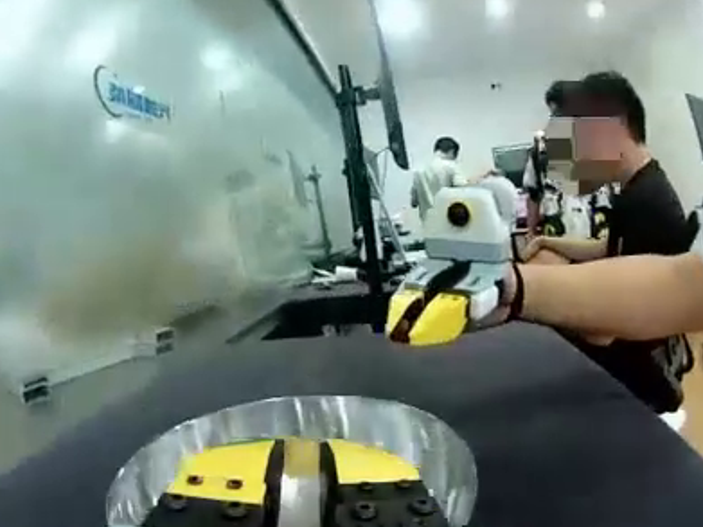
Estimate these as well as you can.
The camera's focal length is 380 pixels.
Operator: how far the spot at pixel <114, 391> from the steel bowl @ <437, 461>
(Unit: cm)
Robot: Roughly 58.8 centimeters.
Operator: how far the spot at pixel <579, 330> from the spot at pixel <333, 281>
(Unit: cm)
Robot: Roughly 133.7 centimeters.
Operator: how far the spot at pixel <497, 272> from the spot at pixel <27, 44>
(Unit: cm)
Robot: Roughly 68.6 centimeters.
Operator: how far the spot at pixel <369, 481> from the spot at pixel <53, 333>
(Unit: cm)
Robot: Roughly 56.3 centimeters.
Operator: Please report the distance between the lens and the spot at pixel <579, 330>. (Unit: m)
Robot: Roughly 0.367 meters.
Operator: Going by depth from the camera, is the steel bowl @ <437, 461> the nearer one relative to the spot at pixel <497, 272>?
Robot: Yes.
